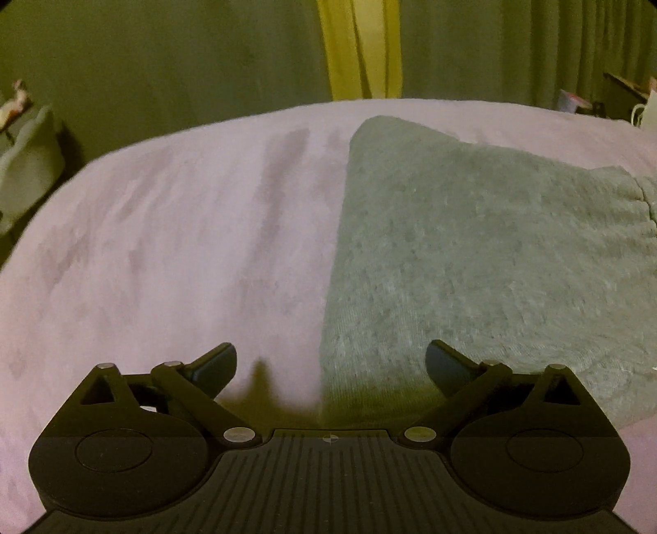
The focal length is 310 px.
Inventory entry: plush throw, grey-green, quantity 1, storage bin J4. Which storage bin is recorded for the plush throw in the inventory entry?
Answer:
The plush throw is recorded in storage bin J4.
Find the distance between the yellow strip at pixel <360, 46> and the camera. Answer in m. Leave out the unit.
Answer:
0.84
Tell me how far it is between the point at <171, 200> and the big pink blanket at pixel <164, 246>. Answer in m. Leave out the unit.
Answer:
0.07
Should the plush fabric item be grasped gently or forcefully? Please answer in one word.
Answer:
Gently
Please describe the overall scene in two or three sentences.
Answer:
A soft pink covering fills most of the view, with a grey-green piece of plush fabric lying on its right side. Behind it hang dull green curtains with a yellow strip near the centre. The dark jaws of a gripper are visible along the bottom edge.
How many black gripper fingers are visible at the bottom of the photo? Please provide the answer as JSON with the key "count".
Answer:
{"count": 2}
